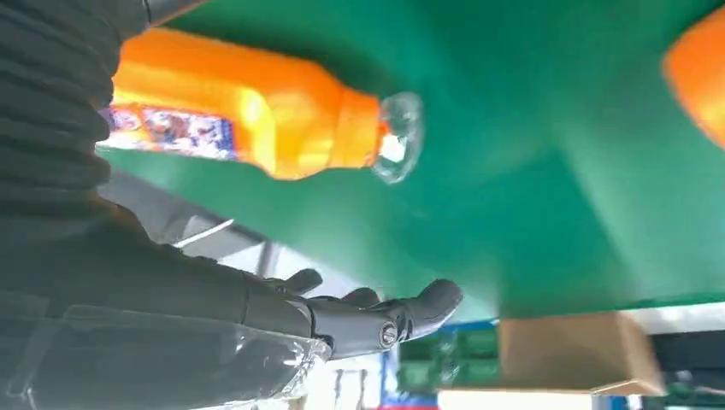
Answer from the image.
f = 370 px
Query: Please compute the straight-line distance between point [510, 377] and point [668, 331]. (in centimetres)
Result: Roughly 33.1 centimeters.
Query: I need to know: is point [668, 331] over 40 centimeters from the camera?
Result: Yes.
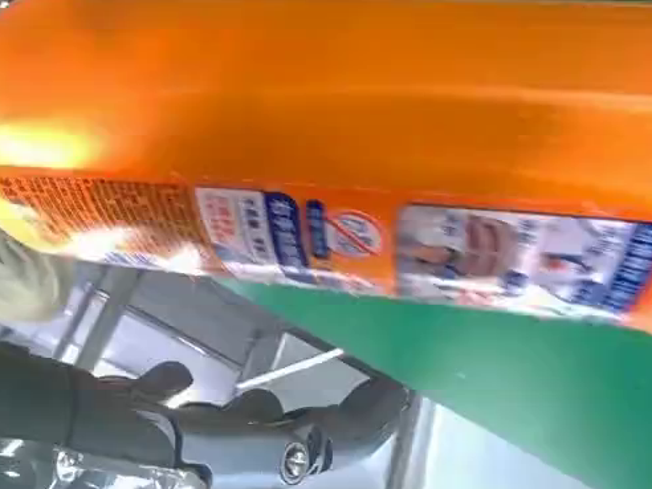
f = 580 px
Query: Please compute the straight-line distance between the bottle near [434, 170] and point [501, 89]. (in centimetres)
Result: Roughly 1.8 centimeters.
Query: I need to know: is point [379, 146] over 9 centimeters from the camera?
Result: Yes.
